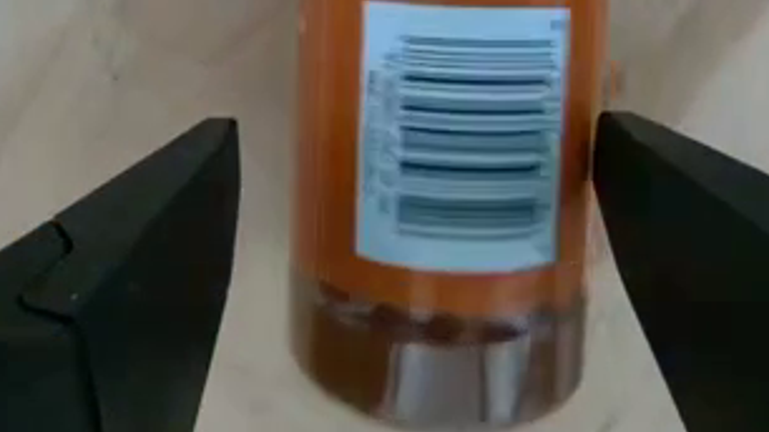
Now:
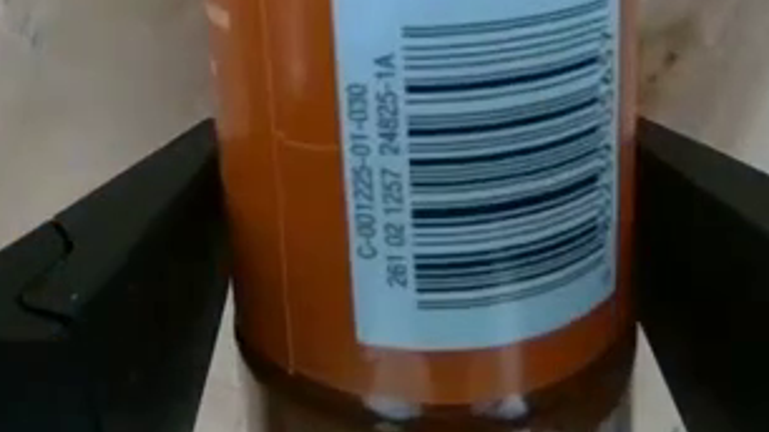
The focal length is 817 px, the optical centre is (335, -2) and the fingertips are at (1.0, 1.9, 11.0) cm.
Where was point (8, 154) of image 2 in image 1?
[81, 163]
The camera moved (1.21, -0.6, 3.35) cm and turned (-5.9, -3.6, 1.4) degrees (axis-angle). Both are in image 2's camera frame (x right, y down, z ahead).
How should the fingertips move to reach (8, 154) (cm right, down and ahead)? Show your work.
Same point in image 1: (81, 163)
Lens distortion: small
With the camera's turn undone = (81, 163) rotated by (5.9, 3.6, -1.4) degrees = (143, 80)
Disparity in x = 143 − 8 = 135 px
Pixels from centre = 143 − 335 = -192 px
Depth = (focal length × move right − pixels from centre × move ahead) / disparity = (817 × 1.21 − (-192) × 3.35) / 135 = (988.57 − (-643.2)) / 135 = 1631.77 / 135 = 12.1 cm
Right of the camera = (x − centre x) × depth / focal length = (8 − 335) × 12.1 / 817 = -4.8 cm
Down from the camera = (y − centre y) × depth / focal length = (154 − (-2)) × 12.1 / 817 = 2.3 cm
From the fingertips = (right, down, depth) − fingertips = (-4.8, 2.3, 12.1) − (1.0, 1.9, 11.0) = (-5.8, 0.4, 1.1) cm
Would closing now pinch that exact spot? no
